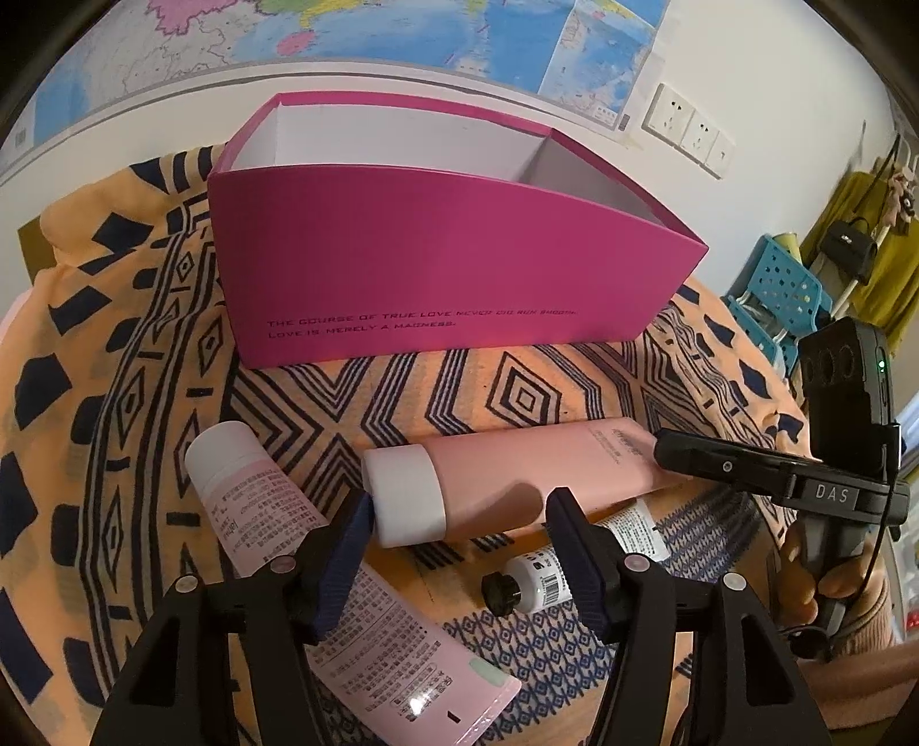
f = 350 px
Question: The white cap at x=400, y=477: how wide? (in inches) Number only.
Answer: 1

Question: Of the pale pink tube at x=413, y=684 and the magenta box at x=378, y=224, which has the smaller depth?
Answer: pale pink tube

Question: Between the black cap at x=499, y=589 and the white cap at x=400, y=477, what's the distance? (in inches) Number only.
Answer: 2

